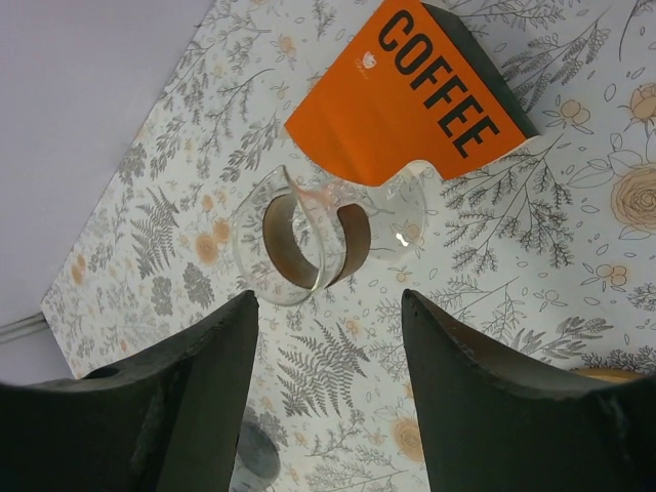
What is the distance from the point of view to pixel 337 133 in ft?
0.93

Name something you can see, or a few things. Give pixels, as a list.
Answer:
- cup (308, 246)

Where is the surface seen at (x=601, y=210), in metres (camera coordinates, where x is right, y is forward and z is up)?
(0.173, 0.255, 0.025)

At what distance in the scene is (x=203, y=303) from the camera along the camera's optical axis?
0.52m

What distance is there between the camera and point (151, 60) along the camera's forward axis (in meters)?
0.42

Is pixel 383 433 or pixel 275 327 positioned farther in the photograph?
pixel 275 327

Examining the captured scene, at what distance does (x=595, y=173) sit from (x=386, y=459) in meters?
0.32

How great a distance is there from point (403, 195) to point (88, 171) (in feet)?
1.46

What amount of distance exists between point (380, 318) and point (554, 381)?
12.05 inches

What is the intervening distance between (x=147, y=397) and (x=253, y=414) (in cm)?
49.5

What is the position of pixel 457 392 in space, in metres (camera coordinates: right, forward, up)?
(0.027, 0.085, -0.030)

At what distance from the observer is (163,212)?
527mm

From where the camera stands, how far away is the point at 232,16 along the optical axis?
38.7 cm

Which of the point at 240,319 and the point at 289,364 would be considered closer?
the point at 240,319

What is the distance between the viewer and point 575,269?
271mm

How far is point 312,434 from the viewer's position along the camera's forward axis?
0.46 meters

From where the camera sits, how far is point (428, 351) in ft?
0.36

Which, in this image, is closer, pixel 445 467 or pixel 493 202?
pixel 445 467
